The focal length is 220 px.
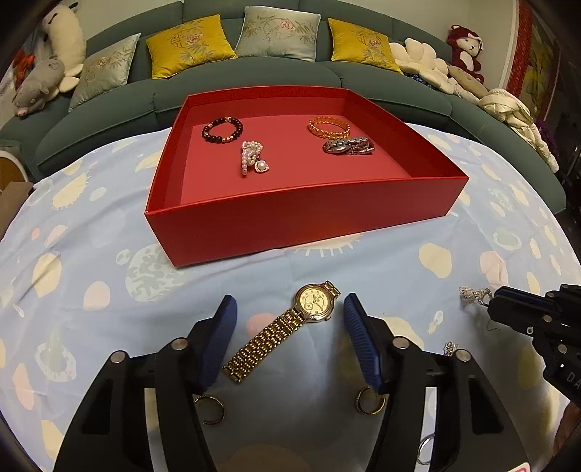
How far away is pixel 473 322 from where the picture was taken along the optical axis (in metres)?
0.117

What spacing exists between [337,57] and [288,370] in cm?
131.7

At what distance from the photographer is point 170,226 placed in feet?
0.335

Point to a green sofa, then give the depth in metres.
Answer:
[254, 82], 0.622 metres

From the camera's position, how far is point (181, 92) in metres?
0.575

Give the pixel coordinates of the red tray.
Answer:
(308, 214)

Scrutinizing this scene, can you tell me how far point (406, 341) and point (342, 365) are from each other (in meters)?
0.044

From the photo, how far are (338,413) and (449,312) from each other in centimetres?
9.9

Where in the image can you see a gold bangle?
(329, 127)

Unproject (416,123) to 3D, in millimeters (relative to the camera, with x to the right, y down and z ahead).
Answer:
(600, -581, 851)

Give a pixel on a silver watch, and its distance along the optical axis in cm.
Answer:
(349,145), 22.5 cm

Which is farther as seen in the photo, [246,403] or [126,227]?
[126,227]

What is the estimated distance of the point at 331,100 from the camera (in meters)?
0.289

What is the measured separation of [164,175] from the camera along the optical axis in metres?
0.127

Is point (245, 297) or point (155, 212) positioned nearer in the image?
point (155, 212)

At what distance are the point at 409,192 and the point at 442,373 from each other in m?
0.115

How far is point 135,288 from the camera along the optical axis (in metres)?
0.120

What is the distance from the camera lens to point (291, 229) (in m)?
0.132

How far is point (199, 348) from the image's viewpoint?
0.238ft

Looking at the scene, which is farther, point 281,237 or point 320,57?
point 320,57

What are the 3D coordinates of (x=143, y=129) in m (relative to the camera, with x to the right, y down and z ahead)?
(-0.542, -0.418, 0.610)

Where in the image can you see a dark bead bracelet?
(222, 128)

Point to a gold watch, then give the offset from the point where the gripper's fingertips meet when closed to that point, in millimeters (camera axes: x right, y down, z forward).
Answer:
(286, 327), offset (-3, 10, -16)
